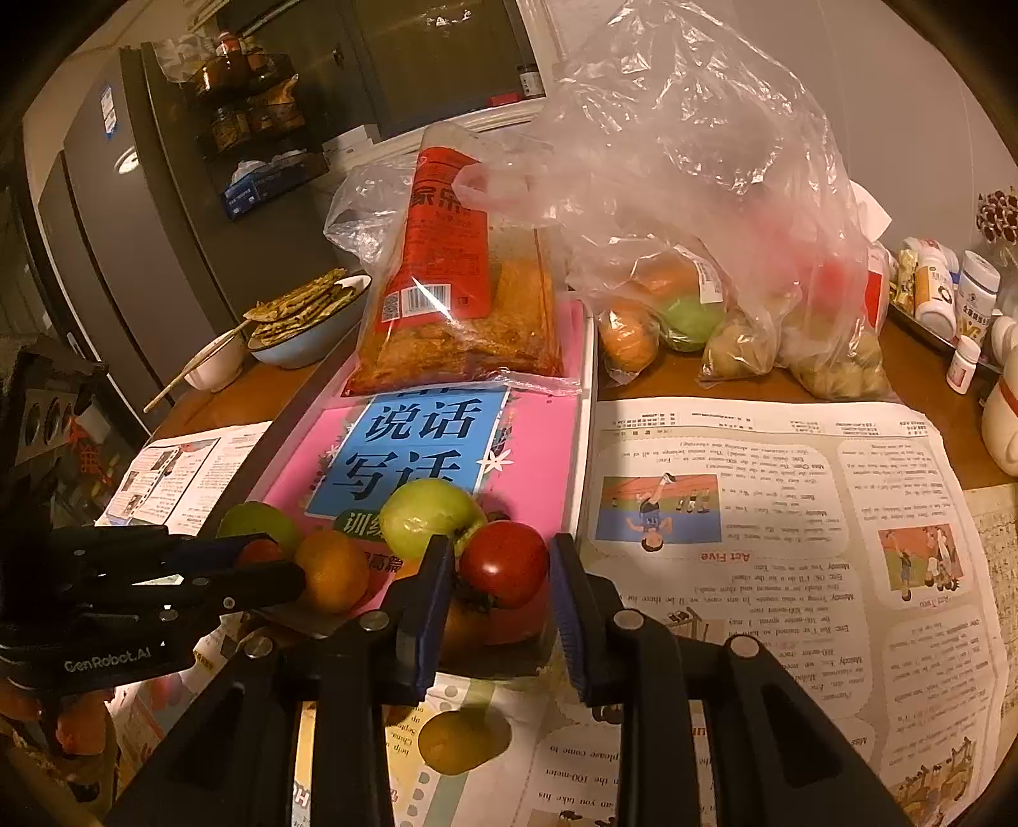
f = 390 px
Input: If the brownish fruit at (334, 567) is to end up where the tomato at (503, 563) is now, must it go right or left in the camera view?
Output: right
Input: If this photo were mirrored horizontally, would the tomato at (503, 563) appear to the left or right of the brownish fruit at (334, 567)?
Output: left
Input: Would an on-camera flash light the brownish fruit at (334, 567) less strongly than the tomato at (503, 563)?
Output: yes
